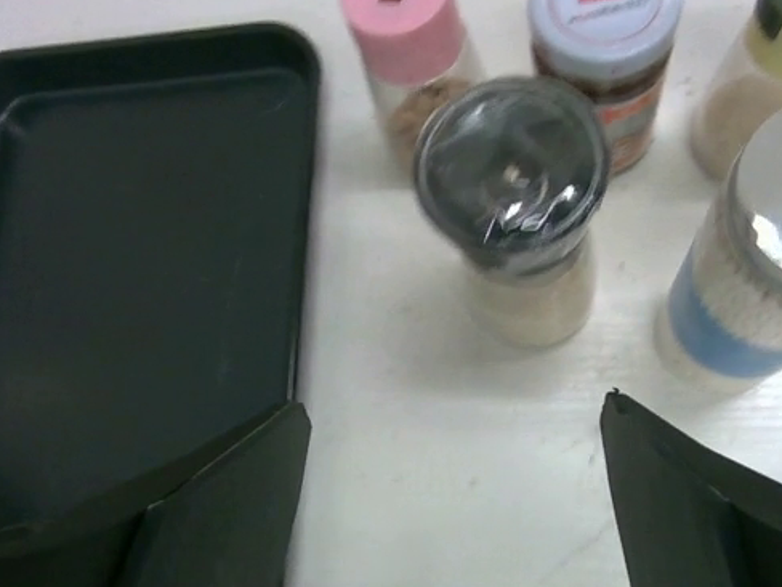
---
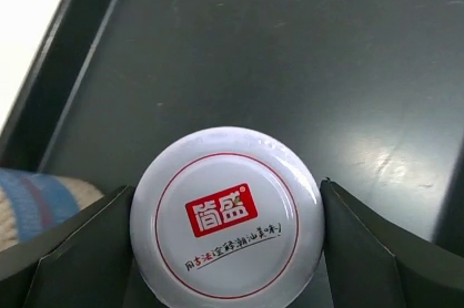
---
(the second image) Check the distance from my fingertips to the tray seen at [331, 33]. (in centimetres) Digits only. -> 13.0
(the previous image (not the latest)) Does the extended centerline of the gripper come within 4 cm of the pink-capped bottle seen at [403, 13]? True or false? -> true
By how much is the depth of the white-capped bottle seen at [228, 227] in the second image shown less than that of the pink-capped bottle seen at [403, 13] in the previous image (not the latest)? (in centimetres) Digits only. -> 11.7
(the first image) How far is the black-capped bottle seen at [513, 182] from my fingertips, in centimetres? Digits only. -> 8.1
